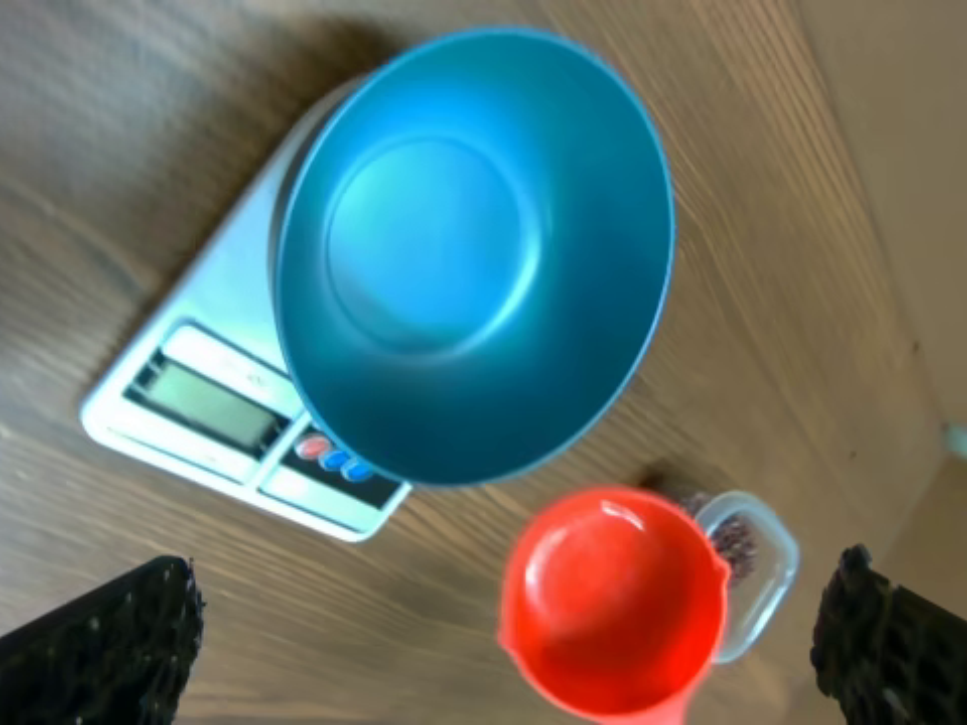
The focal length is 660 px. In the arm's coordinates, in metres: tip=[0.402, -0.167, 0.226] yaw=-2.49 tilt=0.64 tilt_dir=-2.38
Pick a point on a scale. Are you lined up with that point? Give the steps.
Scale: at (192, 405)
Spot straight below the gripper: (190, 278)
Gap right in the picture ≈ -0.008 m
Gap up in the picture ≈ -0.053 m
Picture right, in the arm's axes = (cos(yaw), sin(yaw)) = (cos(-2.49), sin(-2.49)) = (-0.795, -0.606)
Picture up, in the arm's axes = (-sin(yaw), cos(yaw)) = (0.606, -0.795)
Move = gap right · picture right + gap up · picture up = -0.008 · (-0.795, -0.606) + (-0.053) · (0.606, -0.795) = (-0.026, 0.047) m
Goal = tip + move = (0.402, -0.167) + (-0.026, 0.047) = (0.376, -0.120) m
Distance to move = √((-0.026)² + 0.047²) = 0.054 m
Lined up (within 0.02 m)? 0.054 ≥ 0.02, so no
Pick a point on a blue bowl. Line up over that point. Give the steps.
Blue bowl: at (474, 244)
Spot straight below the gripper: (190, 278)
Gap right in the picture ≈ 0.116 m
Gap up in the picture ≈ 0.003 m
Picture right, in the arm's axes = (cos(yaw), sin(yaw)) = (cos(-2.49), sin(-2.49)) = (-0.795, -0.606)
Picture up, in the arm's axes = (-sin(yaw), cos(yaw)) = (0.606, -0.795)
Move = gap right · picture right + gap up · picture up = 0.116 · (-0.795, -0.606) + 0.003 · (0.606, -0.795) = (-0.090, -0.073) m
Goal = tip + move = (0.402, -0.167) + (-0.090, -0.073) = (0.312, -0.240) m
Distance to move = √((-0.090)² + (-0.073)²) = 0.116 m
Already lined up (within 0.02 m)? 0.116 ≥ 0.02, so no
